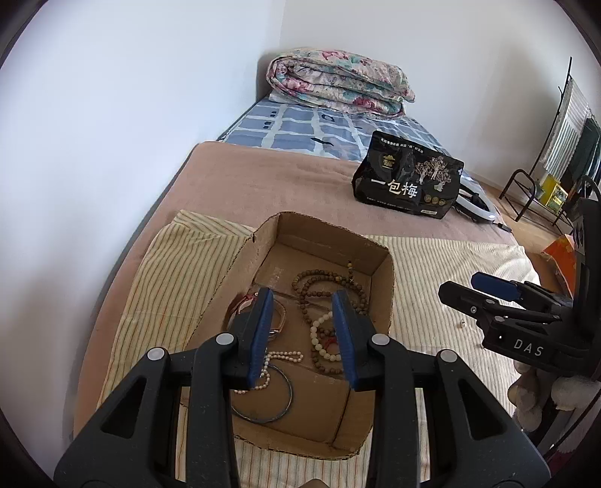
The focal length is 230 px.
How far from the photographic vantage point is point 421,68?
1128 mm

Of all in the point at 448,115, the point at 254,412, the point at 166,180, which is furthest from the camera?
the point at 448,115

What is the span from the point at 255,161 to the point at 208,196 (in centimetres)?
16.1

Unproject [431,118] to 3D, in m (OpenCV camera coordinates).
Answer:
(0.983, -0.892, 1.385)

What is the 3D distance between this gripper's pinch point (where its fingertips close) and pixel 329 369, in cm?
15.4

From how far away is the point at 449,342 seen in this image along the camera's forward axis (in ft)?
0.870

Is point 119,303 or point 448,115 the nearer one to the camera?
point 119,303

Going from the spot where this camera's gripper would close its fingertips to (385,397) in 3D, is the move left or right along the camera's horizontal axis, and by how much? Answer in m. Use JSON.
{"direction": "right", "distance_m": 0.023}

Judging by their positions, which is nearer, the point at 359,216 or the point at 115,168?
the point at 115,168

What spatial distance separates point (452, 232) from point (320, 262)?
0.351 metres

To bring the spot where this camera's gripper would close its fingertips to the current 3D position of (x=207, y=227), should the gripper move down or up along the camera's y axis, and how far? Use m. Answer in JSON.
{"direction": "up", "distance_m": 0.049}

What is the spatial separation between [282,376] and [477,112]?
6.927ft

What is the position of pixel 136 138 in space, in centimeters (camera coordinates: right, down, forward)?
(-26.6, -15.9, 27.9)

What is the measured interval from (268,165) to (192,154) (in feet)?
0.608

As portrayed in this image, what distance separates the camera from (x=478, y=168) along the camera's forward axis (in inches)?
63.08

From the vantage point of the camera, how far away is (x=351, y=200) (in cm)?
46.7

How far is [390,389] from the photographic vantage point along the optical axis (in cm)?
5.2

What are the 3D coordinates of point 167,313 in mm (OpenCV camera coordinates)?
(-165, 94, 239)

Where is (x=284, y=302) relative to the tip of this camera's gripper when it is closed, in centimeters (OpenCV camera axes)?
(-2.1, 4.6, 14.8)

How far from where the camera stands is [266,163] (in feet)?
1.683

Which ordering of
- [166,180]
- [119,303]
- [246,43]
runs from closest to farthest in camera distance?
[119,303], [166,180], [246,43]

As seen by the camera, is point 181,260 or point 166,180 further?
point 166,180

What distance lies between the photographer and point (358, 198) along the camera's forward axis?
46.9 centimetres

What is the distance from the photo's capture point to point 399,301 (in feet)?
1.016

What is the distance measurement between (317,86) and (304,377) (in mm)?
1125

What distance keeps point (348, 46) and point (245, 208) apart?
1424 millimetres

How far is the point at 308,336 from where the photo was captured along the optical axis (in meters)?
0.253
